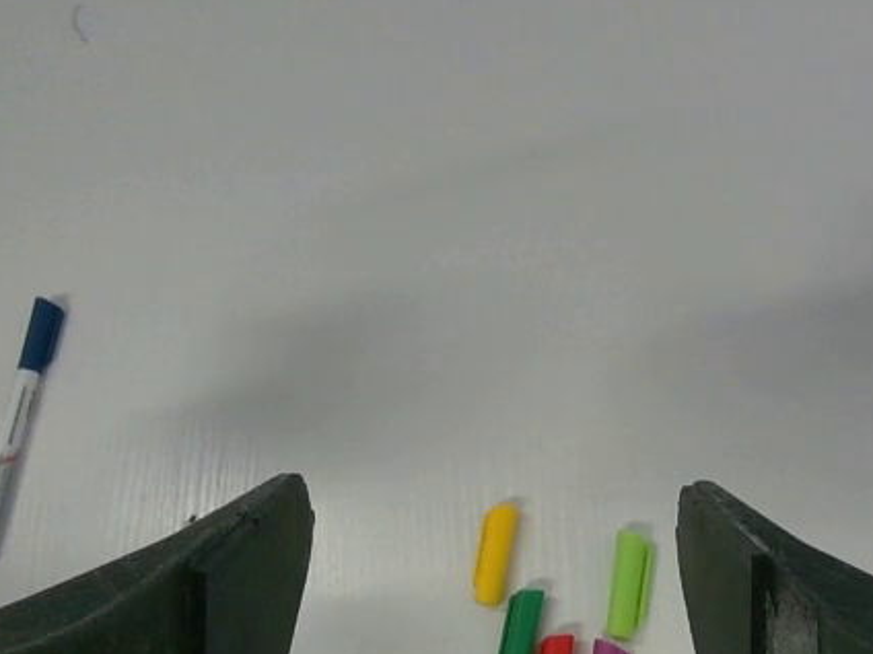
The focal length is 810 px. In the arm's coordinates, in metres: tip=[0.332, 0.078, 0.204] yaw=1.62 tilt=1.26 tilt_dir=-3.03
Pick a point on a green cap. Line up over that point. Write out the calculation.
Green cap: pixel (530, 603)
Spot straight below the gripper: (614, 609)
Error right in the picture ~ -0.034 m
Error up in the picture ~ 0.003 m
Picture right, in the arm's axes = (cos(yaw), sin(yaw)) = (cos(1.62), sin(1.62)) = (-0.049, 0.999)
Picture up, in the arm's axes = (-sin(yaw), cos(yaw)) = (-0.999, -0.049)
Move = error right * picture right + error up * picture up = -0.034 * (-0.049, 0.999) + 0.003 * (-0.999, -0.049) = (-0.001, -0.034) m
Goal = tip + move = (0.332, 0.078) + (-0.001, -0.034) = (0.331, 0.044) m
Length of the move = sqrt((-0.001)**2 + (-0.034)**2) = 0.034 m
Lined up to begin with (within 0.02 m)? 0.034 >= 0.02, so no
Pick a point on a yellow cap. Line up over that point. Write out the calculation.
Yellow cap: pixel (501, 521)
Spot straight below the gripper: (614, 609)
Error right in the picture ~ -0.046 m
Error up in the picture ~ 0.037 m
Picture right, in the arm's axes = (cos(yaw), sin(yaw)) = (cos(1.62), sin(1.62)) = (-0.049, 0.999)
Picture up, in the arm's axes = (-sin(yaw), cos(yaw)) = (-0.999, -0.049)
Move = error right * picture right + error up * picture up = -0.046 * (-0.049, 0.999) + 0.037 * (-0.999, -0.049) = (-0.035, -0.048) m
Goal = tip + move = (0.332, 0.078) + (-0.035, -0.048) = (0.297, 0.030) m
Length of the move = sqrt((-0.035)**2 + (-0.048)**2) = 0.059 m
Lined up to begin with (within 0.02 m)? 0.059 >= 0.02, so no
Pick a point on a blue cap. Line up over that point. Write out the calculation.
Blue cap: pixel (48, 315)
Spot straight below the gripper: (614, 609)
Error right in the picture ~ -0.293 m
Error up in the picture ~ 0.157 m
Picture right, in the arm's axes = (cos(yaw), sin(yaw)) = (cos(1.62), sin(1.62)) = (-0.049, 0.999)
Picture up, in the arm's axes = (-sin(yaw), cos(yaw)) = (-0.999, -0.049)
Move = error right * picture right + error up * picture up = -0.293 * (-0.049, 0.999) + 0.157 * (-0.999, -0.049) = (-0.142, -0.300) m
Goal = tip + move = (0.332, 0.078) + (-0.142, -0.300) = (0.190, -0.222) m
Length of the move = sqrt((-0.142)**2 + (-0.300)**2) = 0.332 m
Lined up to begin with (within 0.02 m)? 0.332 >= 0.02, so no
